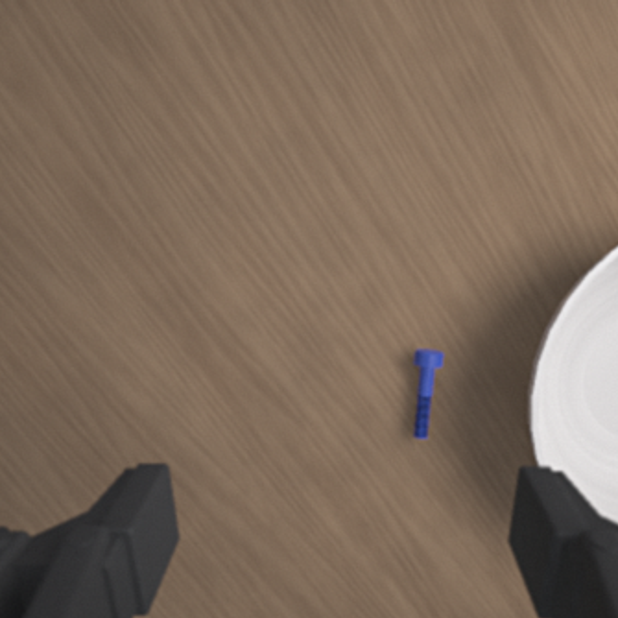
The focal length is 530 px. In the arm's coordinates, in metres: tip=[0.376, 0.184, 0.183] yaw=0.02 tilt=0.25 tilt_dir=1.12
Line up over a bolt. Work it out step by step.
Bolt: pixel (425, 388)
Going straight down, the gripper lands at: (309, 363)
Gap right in the picture ≈ 0.061 m
Gap up in the picture ≈ -0.012 m
Picture right, in the arm's axes = (cos(yaw), sin(yaw)) = (cos(0.02), sin(0.02)) = (1.000, 0.020)
Picture up, in the arm's axes = (-sin(yaw), cos(yaw)) = (-0.020, 1.000)
Move = gap right × picture right + gap up × picture up = 0.061 × (1.000, 0.020) + (-0.012) × (-0.020, 1.000) = (0.061, -0.011) m
New position = tip + move = (0.376, 0.184) + (0.061, -0.011) = (0.437, 0.173) m
Length of the move = √(0.061² + (-0.011)²) = 0.062 m
Lined up before the move (within 0.02 m)? 0.062 ≥ 0.02, so no
